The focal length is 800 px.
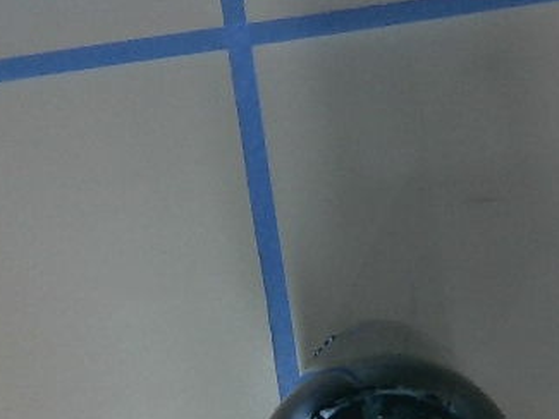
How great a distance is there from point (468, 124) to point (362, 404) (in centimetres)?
18.4

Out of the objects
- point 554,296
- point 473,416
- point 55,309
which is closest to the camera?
point 473,416

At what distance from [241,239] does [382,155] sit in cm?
7.2

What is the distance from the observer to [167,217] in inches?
14.02

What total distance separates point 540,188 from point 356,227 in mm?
82

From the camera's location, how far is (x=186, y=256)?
0.355 meters

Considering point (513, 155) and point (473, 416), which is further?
point (513, 155)

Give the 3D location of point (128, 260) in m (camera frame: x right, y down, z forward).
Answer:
(-0.066, 0.023, 0.357)

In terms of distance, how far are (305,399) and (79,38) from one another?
0.222m

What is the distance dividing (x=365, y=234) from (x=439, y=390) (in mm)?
153

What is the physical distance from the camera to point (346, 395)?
19.7cm

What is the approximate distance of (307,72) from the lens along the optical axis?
0.353 meters

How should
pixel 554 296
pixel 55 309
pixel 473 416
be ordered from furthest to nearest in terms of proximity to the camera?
pixel 55 309 → pixel 554 296 → pixel 473 416

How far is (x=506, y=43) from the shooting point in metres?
0.344

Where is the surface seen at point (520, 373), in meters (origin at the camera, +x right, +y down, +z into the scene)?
(0.106, 0.072, 0.337)

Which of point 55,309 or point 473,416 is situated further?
point 55,309

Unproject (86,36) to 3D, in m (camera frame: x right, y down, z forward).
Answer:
(-0.083, -0.074, 0.363)

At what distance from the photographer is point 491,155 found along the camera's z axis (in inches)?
13.50

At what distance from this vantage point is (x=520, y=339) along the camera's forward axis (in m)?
0.338

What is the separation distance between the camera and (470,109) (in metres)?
0.345

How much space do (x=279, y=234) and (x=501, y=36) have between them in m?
0.129

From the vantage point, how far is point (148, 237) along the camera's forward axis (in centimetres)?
35.7

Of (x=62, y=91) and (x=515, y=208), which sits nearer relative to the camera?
(x=515, y=208)
